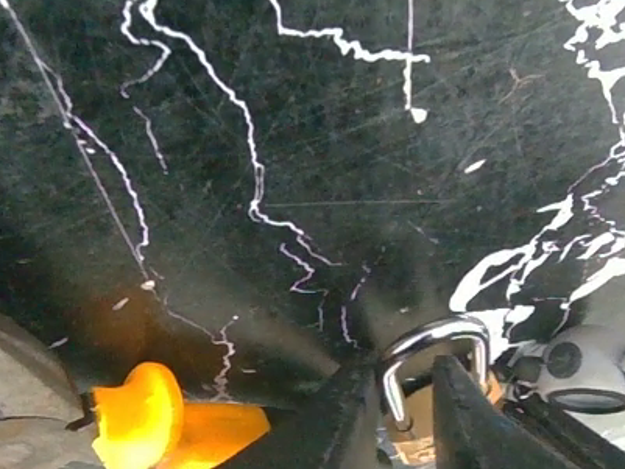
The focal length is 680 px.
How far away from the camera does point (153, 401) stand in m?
0.113

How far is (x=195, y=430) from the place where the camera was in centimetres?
12.1

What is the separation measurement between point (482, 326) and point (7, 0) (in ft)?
0.374

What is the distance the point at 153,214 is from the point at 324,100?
0.092 ft

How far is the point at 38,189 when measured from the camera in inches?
3.43

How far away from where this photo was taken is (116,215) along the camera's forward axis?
94 millimetres

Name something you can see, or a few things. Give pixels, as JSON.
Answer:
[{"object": "shackle", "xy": [434, 346]}]

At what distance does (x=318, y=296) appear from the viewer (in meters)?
0.123

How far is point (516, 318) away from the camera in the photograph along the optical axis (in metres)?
0.156

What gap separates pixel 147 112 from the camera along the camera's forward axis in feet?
0.273

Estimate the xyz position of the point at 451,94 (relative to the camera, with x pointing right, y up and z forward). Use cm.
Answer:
(2.0, 2.0, 9.5)

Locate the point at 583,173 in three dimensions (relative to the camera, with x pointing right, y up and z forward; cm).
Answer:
(5.0, 1.1, 11.9)

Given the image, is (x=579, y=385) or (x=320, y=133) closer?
(x=320, y=133)

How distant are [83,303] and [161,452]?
0.028 metres

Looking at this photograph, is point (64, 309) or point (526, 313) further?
point (526, 313)

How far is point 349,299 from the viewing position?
127mm

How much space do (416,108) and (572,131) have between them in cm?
3.2

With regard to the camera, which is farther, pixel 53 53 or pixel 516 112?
pixel 516 112
